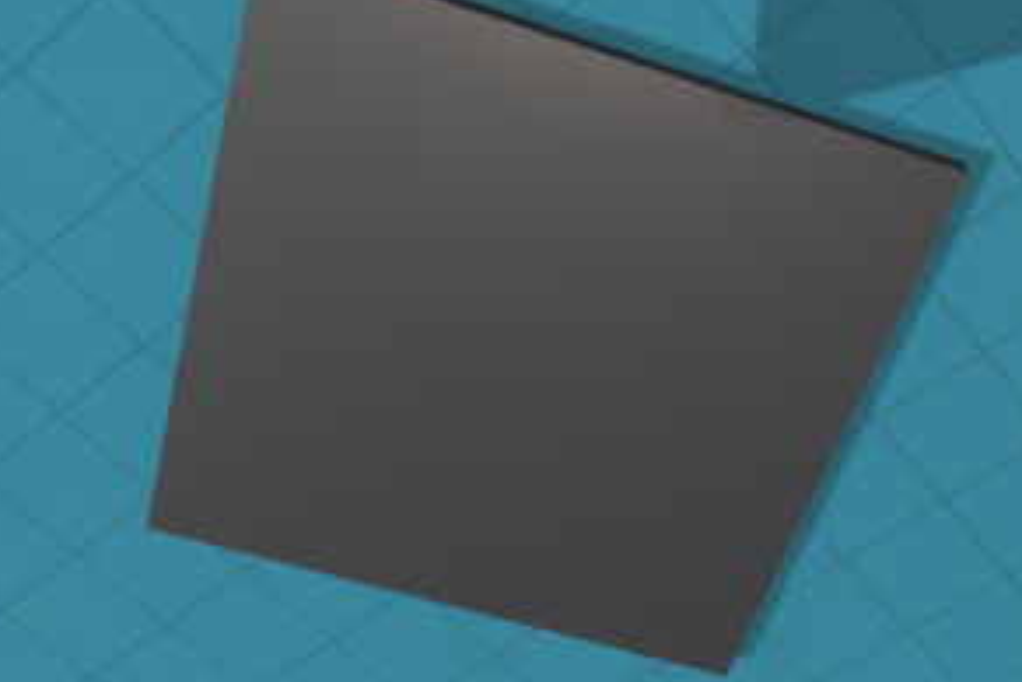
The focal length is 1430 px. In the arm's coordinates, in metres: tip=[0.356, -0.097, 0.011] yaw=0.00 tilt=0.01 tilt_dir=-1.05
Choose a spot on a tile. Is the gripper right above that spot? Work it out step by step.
Tile: at (526, 313)
Spot straight below the gripper: (580, 231)
Offset right in the image ≈ -0.006 m
Offset up in the image ≈ -0.011 m
Image right, in the arm's axes = (cos(yaw), sin(yaw)) = (cos(0.00), sin(0.00)) = (1.000, 0.000)
Image up, in the arm's axes = (-sin(yaw), cos(yaw)) = (0.000, 1.000)
Move = offset right × image right + offset up × image up = -0.006 × (1.000, 0.000) + (-0.011) × (0.000, 1.000) = (-0.006, -0.011) m
New position = tip + move = (0.356, -0.097) + (-0.006, -0.011) = (0.350, -0.108) m
Length of the move = √((-0.006)² + (-0.011)²) = 0.013 m
Lined up (within 0.02 m)? 0.013 < 0.02, so yes
